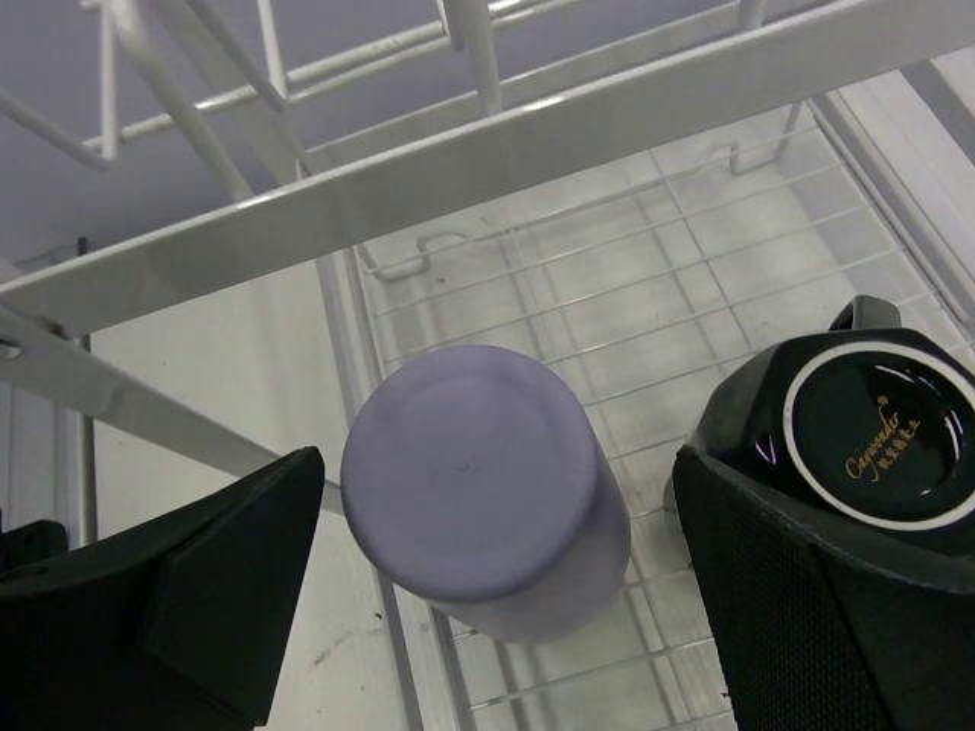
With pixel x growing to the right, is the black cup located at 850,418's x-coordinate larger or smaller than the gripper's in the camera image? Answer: Larger.
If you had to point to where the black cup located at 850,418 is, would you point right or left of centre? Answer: Right.
